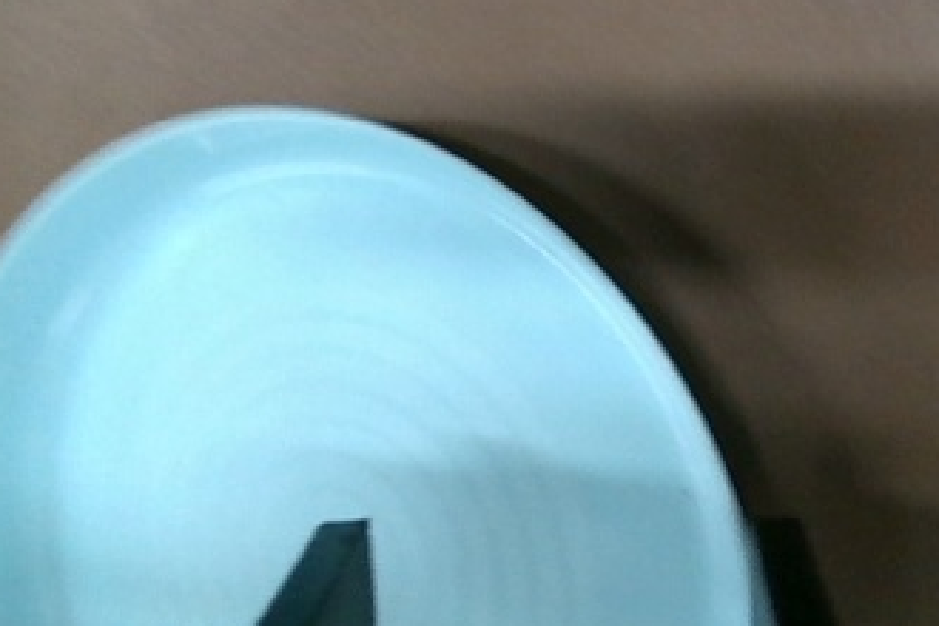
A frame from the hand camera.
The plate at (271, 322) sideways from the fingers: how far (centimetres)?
left: 6.2
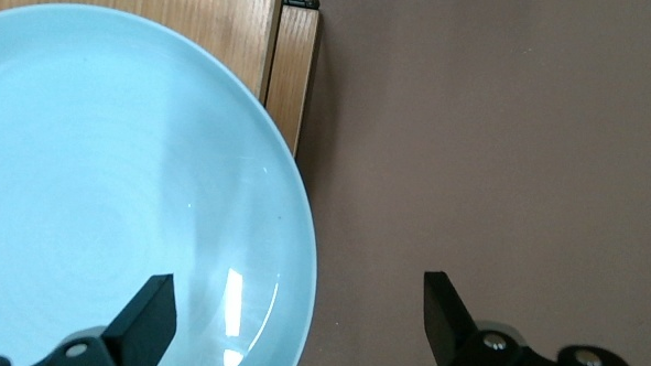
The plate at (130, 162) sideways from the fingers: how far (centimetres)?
left: 6.6
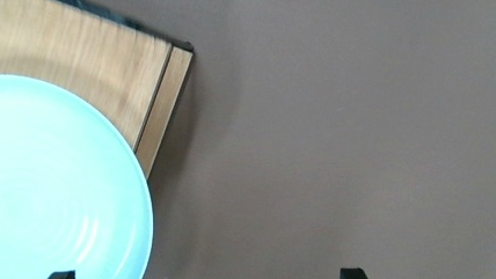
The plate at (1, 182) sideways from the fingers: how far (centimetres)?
left: 14.5
